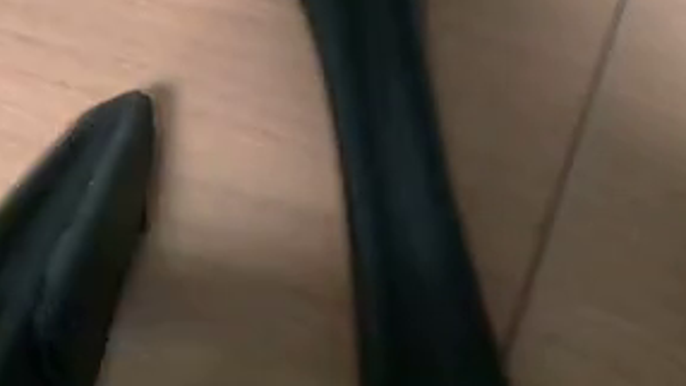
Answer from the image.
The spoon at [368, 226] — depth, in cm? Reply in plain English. Along the camera's viewing axis, the spoon at [368, 226] is 11.8 cm out.
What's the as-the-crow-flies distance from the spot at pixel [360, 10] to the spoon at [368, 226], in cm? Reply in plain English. The spoon at [368, 226] lies at a distance from the spot at pixel [360, 10] of about 3.5 cm.
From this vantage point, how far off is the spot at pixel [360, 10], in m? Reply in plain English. The z-distance from the camera to the spot at pixel [360, 10] is 0.126 m.
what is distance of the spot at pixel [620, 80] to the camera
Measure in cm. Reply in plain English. Looking through the camera, the spot at pixel [620, 80] is about 13.5 cm away.
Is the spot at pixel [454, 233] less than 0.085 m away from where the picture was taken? No
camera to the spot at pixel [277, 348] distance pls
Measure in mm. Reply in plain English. Relative to the camera, the spot at pixel [277, 348] sits at a depth of 124 mm.
